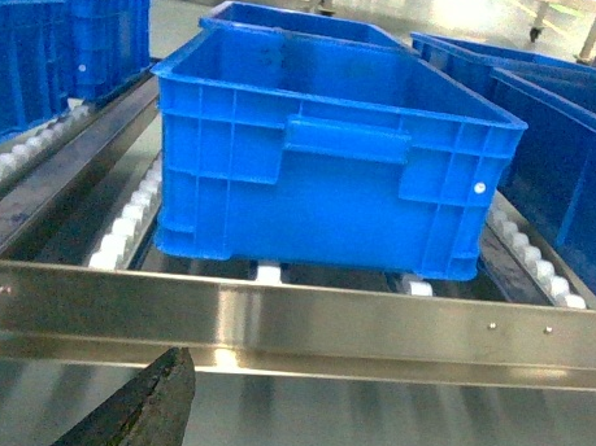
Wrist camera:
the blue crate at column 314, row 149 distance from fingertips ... 13.4 inches
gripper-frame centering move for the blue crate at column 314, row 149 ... left: 1.5 inches and down: 3.0 inches
